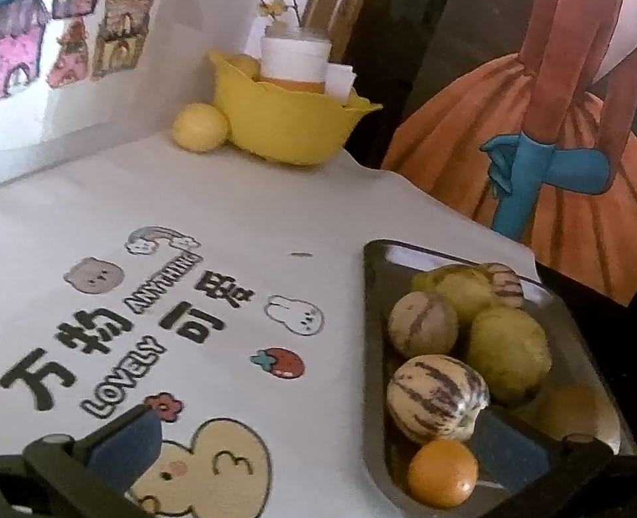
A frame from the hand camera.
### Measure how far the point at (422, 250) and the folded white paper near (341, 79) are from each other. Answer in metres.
Around 0.272 m, point to point.

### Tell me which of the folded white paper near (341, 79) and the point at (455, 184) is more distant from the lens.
The point at (455, 184) is farther.

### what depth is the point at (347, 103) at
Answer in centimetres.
Estimated at 63.1 cm.

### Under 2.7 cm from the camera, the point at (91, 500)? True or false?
False.

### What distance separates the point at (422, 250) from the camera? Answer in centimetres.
About 45.5 cm.

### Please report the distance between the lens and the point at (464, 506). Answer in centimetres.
I'd estimate 20.9 cm.

